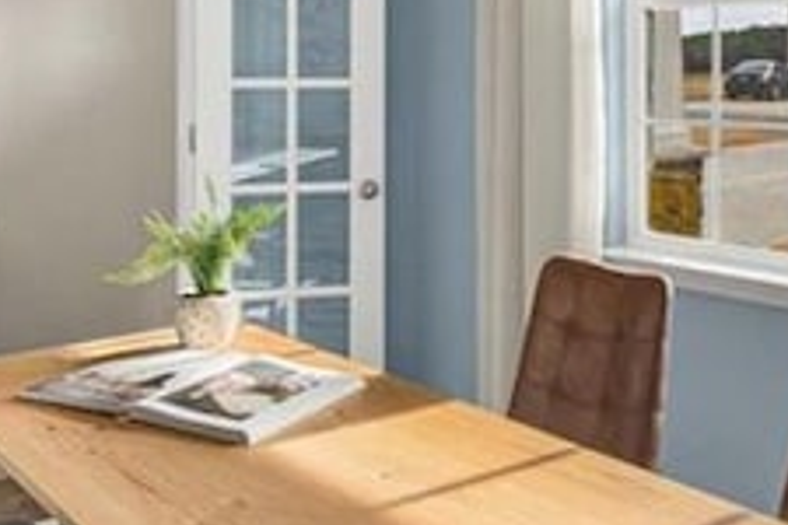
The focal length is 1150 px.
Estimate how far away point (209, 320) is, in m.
2.23
